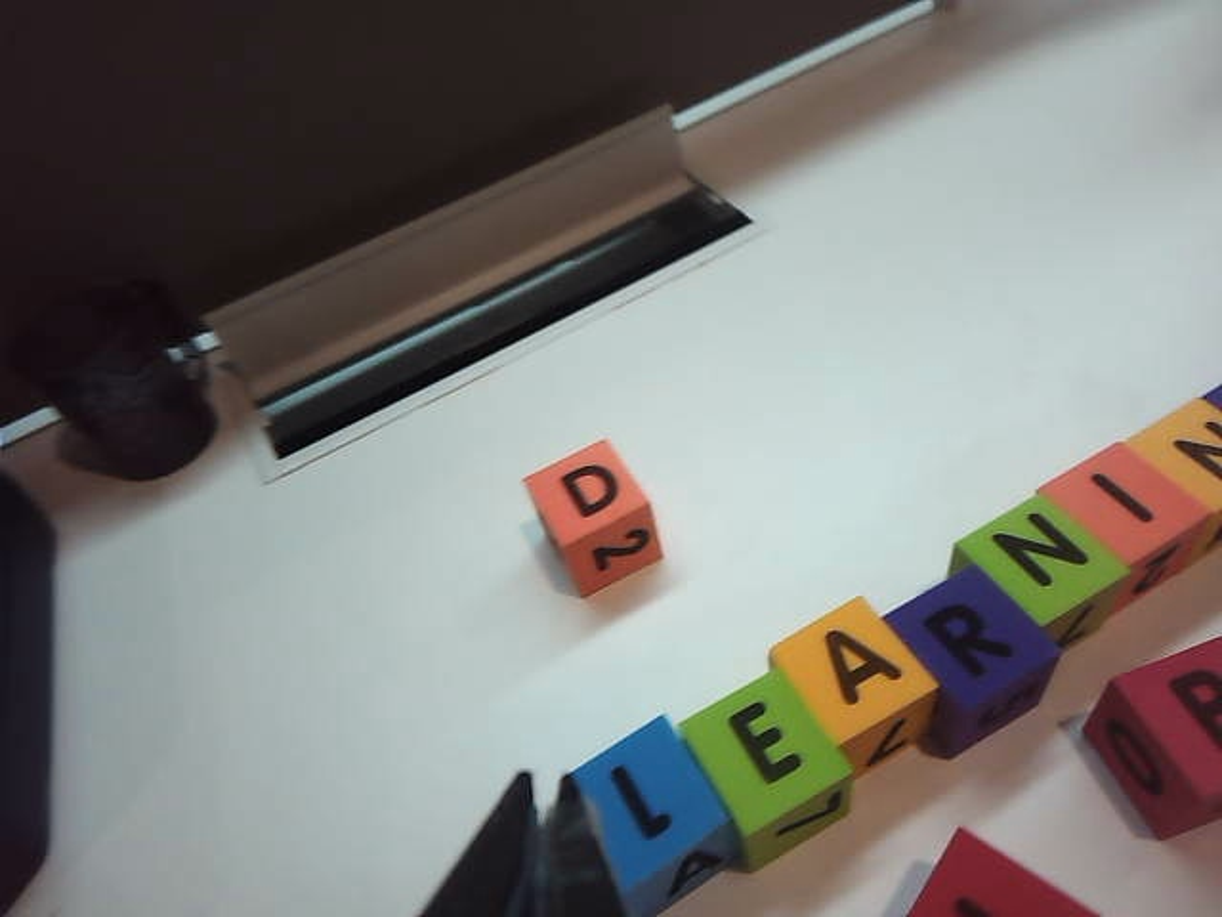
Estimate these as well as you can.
Operator: Hooking the purple block at (990,658) and towing it rightward across the picture would take it which way, toward the centre or away from the centre?
Robot: Away from the centre
Operator: Going straight to the blue block at (669,835) from the purple block at (990,658), does the wrist move toward the image's right or left side?
Robot: Left
Operator: If you reflected this image in a mirror held along its bottom edge, would the reflection show the green block at (783,778) to the left or right of the orange block at (592,505)?
Robot: Right
Operator: If a tool sweeps the green block at (783,778) leftward in the camera image, does the green block at (783,778) get closer to the orange block at (592,505)?
Robot: Yes
